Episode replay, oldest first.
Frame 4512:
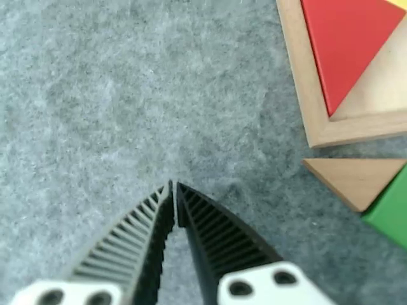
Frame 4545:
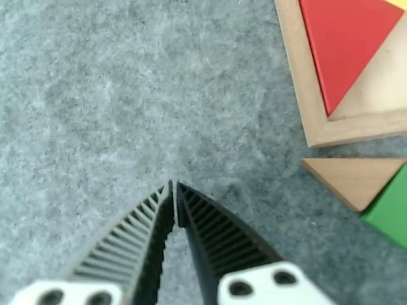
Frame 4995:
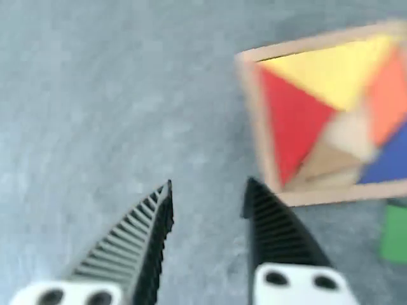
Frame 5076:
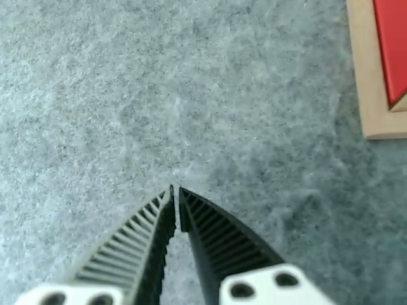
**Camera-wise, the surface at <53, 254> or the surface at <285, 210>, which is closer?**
the surface at <285, 210>

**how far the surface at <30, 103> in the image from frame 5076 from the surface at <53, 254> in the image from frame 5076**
9.4 cm

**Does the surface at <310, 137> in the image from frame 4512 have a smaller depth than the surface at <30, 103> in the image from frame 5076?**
yes

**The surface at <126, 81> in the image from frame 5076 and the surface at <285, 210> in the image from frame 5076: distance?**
11.5 cm

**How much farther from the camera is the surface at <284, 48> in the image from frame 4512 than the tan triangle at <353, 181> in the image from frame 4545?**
2.1 cm

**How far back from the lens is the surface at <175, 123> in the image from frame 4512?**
15.2 cm

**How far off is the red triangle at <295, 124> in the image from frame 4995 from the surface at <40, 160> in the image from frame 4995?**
17.7 cm

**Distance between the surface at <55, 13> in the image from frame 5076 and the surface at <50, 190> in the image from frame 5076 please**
11.2 cm

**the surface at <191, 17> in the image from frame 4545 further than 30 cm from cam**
no

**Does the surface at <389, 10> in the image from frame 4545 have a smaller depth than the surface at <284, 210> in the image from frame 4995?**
no

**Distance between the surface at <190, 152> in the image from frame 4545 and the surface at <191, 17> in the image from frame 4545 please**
7.3 cm

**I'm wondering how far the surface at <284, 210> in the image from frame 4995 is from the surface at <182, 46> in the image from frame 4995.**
13.4 cm

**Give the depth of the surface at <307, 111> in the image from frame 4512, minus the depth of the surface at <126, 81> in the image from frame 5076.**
-3.4 cm

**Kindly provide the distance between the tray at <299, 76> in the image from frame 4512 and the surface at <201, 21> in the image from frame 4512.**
6.1 cm

